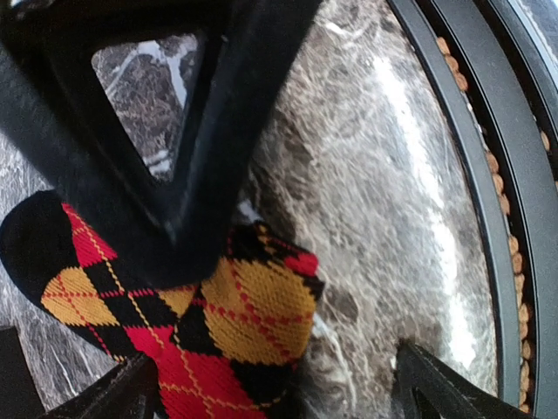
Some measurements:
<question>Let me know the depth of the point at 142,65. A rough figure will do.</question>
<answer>Estimated at 5 inches.</answer>
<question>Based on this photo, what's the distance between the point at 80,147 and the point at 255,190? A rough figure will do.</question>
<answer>Roughly 3 inches in a straight line.</answer>
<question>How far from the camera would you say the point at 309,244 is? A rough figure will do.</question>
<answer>4 inches.</answer>
